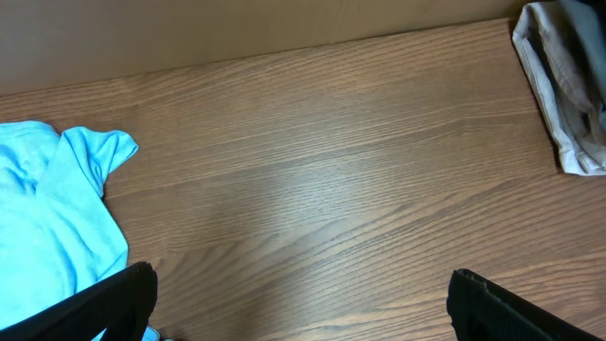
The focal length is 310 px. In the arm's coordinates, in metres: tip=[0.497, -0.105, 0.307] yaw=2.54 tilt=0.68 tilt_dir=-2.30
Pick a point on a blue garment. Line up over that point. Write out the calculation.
Blue garment: at (63, 247)
Spot straight below the gripper: (278, 249)
Error right in the picture ≈ -0.254 m
Error up in the picture ≈ 0.001 m
Picture right, in the arm's axes = (cos(yaw), sin(yaw)) = (cos(2.54), sin(2.54)) = (-0.824, 0.566)
Picture up, in the arm's axes = (-sin(yaw), cos(yaw)) = (-0.566, -0.824)
Move = error right · picture right + error up · picture up = -0.254 · (-0.824, 0.566) + 0.001 · (-0.566, -0.824) = (0.209, -0.145) m
Target = tip + move = (0.497, -0.105) + (0.209, -0.145) = (0.706, -0.250) m
Length of the move = √(0.209² + (-0.145)²) = 0.254 m
Lined up before moving (within 0.02 m)? 0.254 ≥ 0.02, so no
